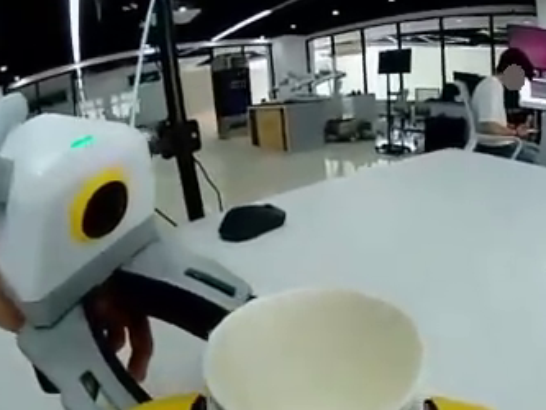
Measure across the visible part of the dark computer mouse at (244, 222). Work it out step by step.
Actual span ≈ 9.7 cm
Edges: (219, 228), (285, 215)
Span in pixels = √((285 - 219)² + (228 - 215)²) = 67 px
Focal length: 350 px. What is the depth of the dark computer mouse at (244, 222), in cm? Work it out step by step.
Distance from the camera = focal length · actual span / span in pixels = 350 · 9.7 / 67 = 50.7 cm
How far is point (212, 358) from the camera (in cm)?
10.2
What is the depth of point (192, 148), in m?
0.64
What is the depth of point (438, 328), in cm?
27.6
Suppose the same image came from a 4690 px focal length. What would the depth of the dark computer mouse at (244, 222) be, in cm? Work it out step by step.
Distance from the camera = focal length · actual span / span in pixels = 4690 · 9.7 / 67 = 679.0 cm
